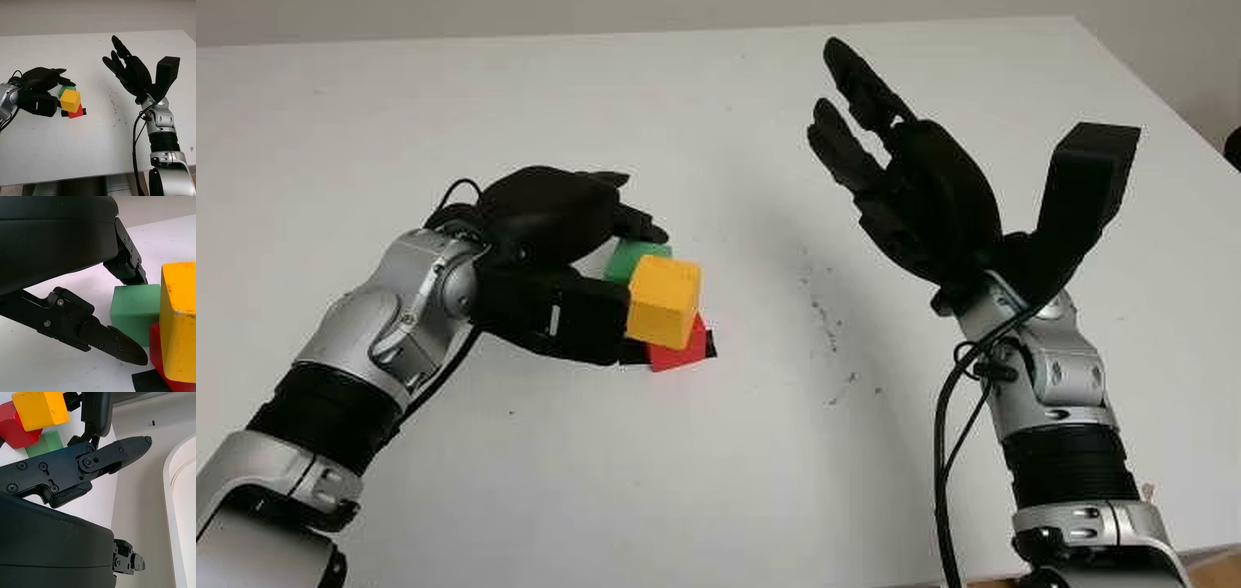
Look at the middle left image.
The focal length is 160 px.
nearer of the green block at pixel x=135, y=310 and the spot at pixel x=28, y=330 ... the green block at pixel x=135, y=310
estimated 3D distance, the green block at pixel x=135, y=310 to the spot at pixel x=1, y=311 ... 10.7 centimeters
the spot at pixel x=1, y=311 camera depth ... 7.1 centimeters
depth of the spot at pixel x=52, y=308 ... 8.4 centimeters
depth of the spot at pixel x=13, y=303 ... 7.4 centimeters
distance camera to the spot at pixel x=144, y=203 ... 54.4 centimeters
